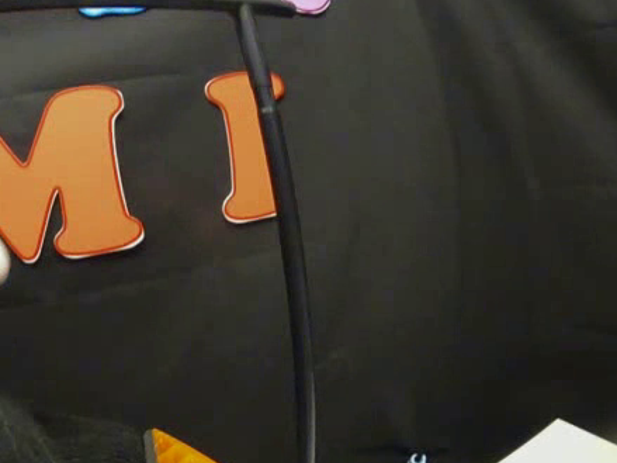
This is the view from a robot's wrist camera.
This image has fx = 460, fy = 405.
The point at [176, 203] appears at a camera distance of 0.781 m.
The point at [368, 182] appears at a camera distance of 1.024 m.
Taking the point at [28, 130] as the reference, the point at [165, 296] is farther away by 0.173 m.
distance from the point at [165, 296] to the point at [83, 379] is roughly 0.250 m
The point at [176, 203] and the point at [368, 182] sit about 0.457 m from each other.
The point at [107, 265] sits 0.726 m from the camera.
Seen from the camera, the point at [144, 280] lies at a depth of 0.767 m.
